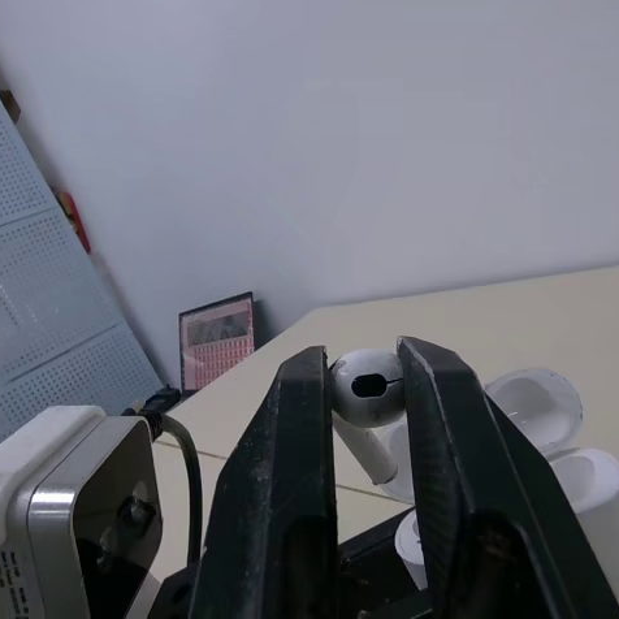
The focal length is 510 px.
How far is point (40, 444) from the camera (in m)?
0.113
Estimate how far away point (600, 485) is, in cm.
9.7
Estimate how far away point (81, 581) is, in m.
0.101
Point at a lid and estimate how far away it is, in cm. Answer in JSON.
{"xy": [541, 401], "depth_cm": 11.1}
